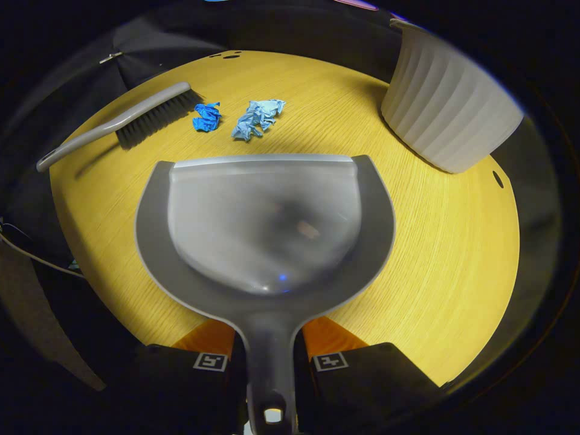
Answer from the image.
1. Roughly how far is the dustpan @ (265, 223) from point (365, 173) in the actual scene? (in mm) No need to be exact.
110
2. Point (243, 158) and point (214, 202): distance? (in mm) No need to be exact.
53
3. Guess how far the dustpan @ (265, 223) is from the lens. (in mm) No need to be exact.
165
4. What's the camera's distance to point (104, 188)? (in mm) No need to be exact.
171
5. how far between point (104, 188) and point (222, 132)
(in mm) No need to be exact.
191
6. Which of point (222, 132) or point (243, 158) is the shorter distance from the camera?
point (243, 158)
